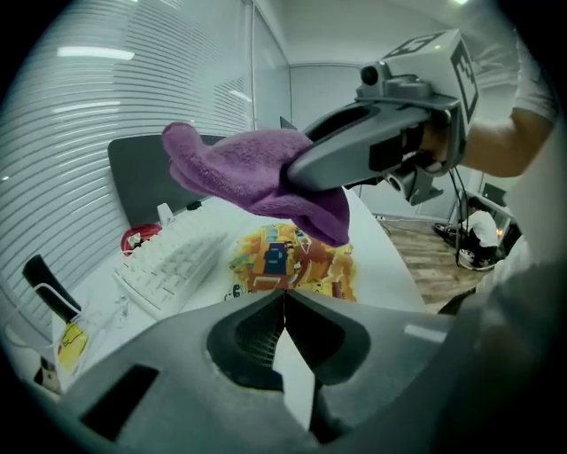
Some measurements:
point x=272, y=294 distance from lens: 0.08m
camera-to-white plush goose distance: white plush goose not visible
point x=244, y=293 vs point x=393, y=233 farther: point x=393, y=233
cloth pixel: x=257, y=173
